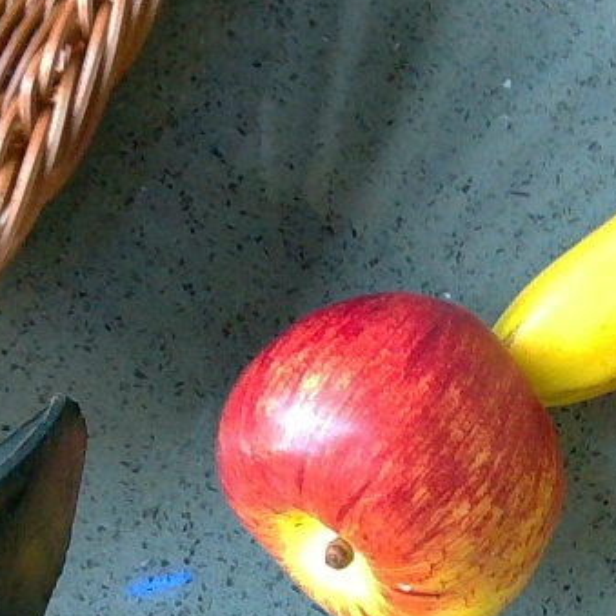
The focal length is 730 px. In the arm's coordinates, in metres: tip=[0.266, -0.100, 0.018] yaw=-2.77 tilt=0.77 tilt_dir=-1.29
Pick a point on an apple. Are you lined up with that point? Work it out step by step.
Apple: pixel (389, 457)
Spot straight below the gripper: (334, 428)
Gap right in the image ≈ 0.010 m
Gap up in the image ≈ -0.005 m
Image right, in the arm's axes = (cos(yaw), sin(yaw)) = (cos(-2.77), sin(-2.77)) = (-0.932, -0.363)
Image up, in the arm's axes = (-sin(yaw), cos(yaw)) = (0.363, -0.932)
Move = gap right × image right + gap up × image up = 0.010 × (-0.932, -0.363) + (-0.005) × (0.363, -0.932) = (-0.011, 0.001) m
Goal = tip + move = (0.266, -0.100) + (-0.011, 0.001) = (0.255, -0.099) m
Distance to move = √((-0.011)² + 0.001²) = 0.011 m
Lined up (within 0.02 m)? 0.011 < 0.02, so yes
